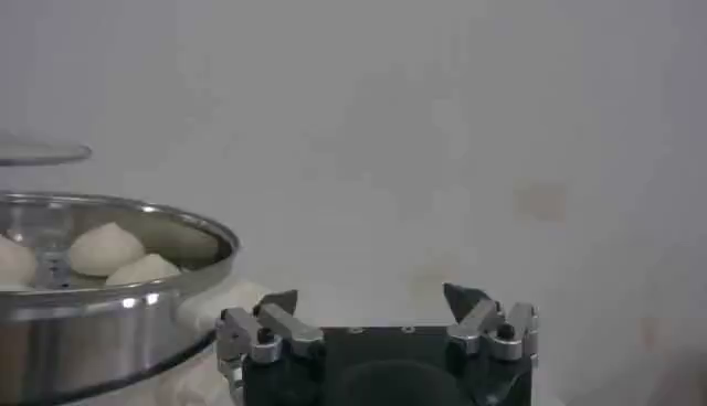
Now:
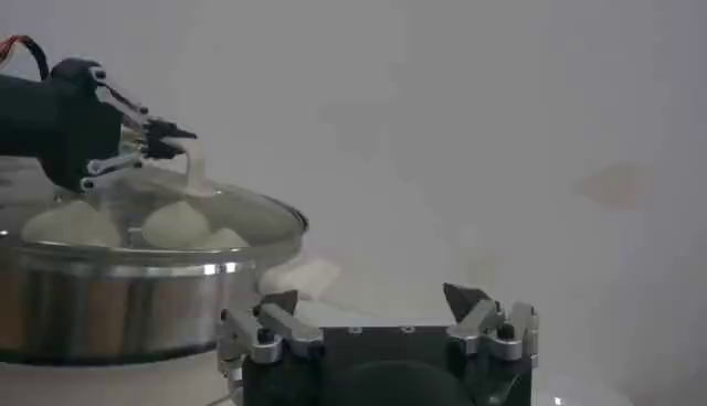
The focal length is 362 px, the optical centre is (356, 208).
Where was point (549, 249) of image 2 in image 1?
[489, 261]
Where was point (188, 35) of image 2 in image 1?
[130, 51]
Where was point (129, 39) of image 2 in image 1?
[66, 52]
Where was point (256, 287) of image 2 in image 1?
[174, 318]
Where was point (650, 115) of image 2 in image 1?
[573, 134]
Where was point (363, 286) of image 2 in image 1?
[314, 302]
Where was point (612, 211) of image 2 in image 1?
[545, 224]
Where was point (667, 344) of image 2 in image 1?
[597, 347]
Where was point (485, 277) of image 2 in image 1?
[431, 290]
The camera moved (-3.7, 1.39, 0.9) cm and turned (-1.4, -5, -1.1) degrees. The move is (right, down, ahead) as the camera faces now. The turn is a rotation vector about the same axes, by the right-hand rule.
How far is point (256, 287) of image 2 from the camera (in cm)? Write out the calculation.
Same point in image 1: (174, 318)
Lens distortion: small
With the camera's turn undone = (174, 318) rotated by (1.4, 5, 1.1) degrees = (211, 301)
Disparity in x = 211 − 256 = -45 px
Pixels from centre = 211 − 356 = -145 px
Depth = (focal length × move right − pixels from centre × move ahead) / disparity = (362 × (-3.7) − (-145) × 0.9) / (-45) = (-1339.4 − (-130.5)) / (-45) = -1208.9 / (-45) = 26.9 cm
